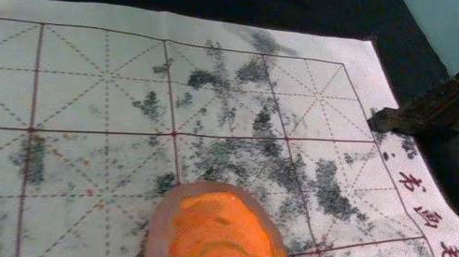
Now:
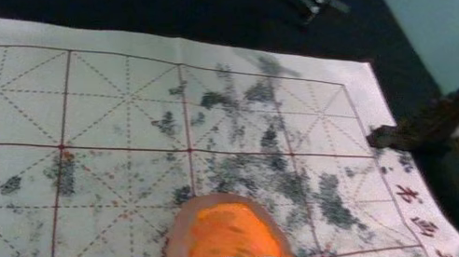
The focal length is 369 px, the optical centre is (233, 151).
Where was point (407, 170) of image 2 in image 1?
[410, 156]
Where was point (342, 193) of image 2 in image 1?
[341, 180]
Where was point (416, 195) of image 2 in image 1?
[419, 182]
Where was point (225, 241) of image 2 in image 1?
[211, 234]
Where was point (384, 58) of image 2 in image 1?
[387, 35]
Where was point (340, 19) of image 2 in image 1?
out of view
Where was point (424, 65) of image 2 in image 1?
[429, 44]
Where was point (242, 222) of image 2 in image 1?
[230, 212]
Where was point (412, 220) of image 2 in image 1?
[415, 209]
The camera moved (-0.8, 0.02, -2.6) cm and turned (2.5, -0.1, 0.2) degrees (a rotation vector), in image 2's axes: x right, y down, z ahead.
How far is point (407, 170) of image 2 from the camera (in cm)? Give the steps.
Match in image 1: (410, 156)
Lens distortion: small
Without the rotation = (410, 156) rotated by (-2.5, 0.1, -0.2) degrees = (411, 172)
Shift in x = 411 - 407 = 4 px, too small to triangulate
Depth ~ 38.2 cm
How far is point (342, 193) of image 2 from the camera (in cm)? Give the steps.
Match in image 1: (341, 180)
Lens distortion: small
Without the rotation = (341, 180) rotated by (-2.5, 0.1, -0.2) degrees = (342, 196)
Shift in y = 196 - 193 = 3 px, too small to triangulate
Depth ~ 33.9 cm
